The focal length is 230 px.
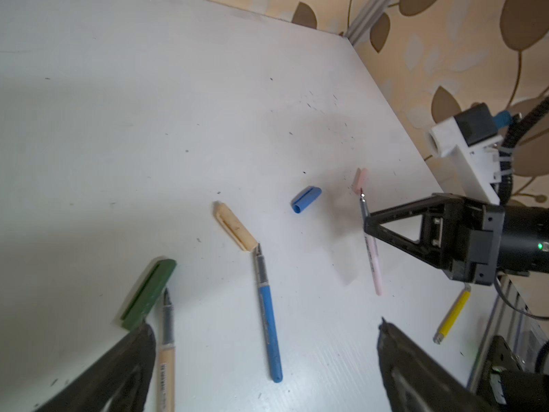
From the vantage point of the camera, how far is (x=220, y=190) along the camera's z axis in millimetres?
265

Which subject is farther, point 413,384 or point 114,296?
point 114,296

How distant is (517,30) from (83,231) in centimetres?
79.7

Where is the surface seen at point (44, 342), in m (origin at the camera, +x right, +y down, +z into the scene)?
(-0.158, 0.087, 0.152)

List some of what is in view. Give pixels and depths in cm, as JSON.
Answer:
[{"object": "pink cap", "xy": [360, 180], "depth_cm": 41.1}]

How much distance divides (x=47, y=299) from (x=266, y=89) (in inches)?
14.30

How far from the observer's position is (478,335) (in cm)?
41.7

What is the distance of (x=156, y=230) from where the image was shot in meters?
0.215

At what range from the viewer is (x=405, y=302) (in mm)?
353

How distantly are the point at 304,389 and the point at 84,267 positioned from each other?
8.82 inches

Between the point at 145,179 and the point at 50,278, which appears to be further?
the point at 145,179

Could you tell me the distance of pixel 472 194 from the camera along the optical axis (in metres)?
0.227

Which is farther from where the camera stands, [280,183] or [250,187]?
[280,183]

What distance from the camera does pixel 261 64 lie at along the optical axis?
0.403 metres

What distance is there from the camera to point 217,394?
19.1cm

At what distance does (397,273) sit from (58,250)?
1.367ft

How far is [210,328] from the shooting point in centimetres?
20.7

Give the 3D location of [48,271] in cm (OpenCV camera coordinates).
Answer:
(-16.9, 4.6, 16.6)
